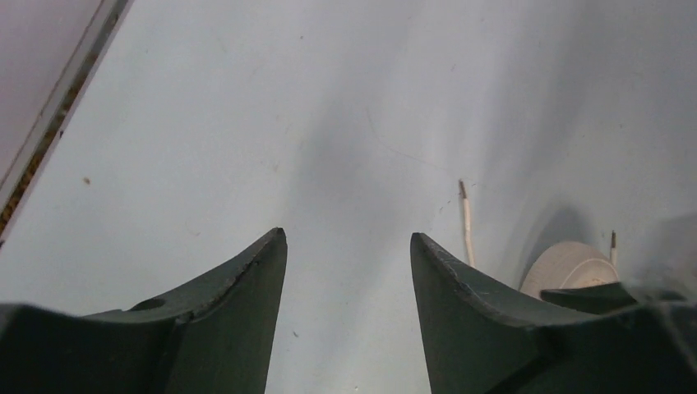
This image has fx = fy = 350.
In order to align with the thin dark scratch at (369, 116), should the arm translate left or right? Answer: right
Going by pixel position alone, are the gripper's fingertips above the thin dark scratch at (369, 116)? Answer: no
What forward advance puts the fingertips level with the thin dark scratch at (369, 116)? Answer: 20.8 cm
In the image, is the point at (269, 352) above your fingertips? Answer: no
